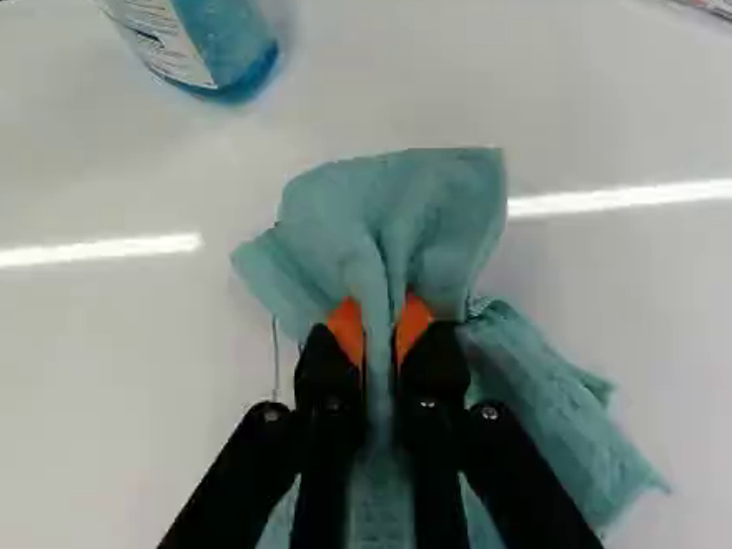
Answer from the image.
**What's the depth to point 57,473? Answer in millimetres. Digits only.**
210

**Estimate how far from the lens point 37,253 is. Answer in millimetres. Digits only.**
240

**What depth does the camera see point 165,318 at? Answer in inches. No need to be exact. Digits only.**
9

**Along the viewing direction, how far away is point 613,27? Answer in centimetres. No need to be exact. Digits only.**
24

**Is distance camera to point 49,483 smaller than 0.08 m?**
no

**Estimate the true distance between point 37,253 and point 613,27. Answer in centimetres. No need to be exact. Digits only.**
39

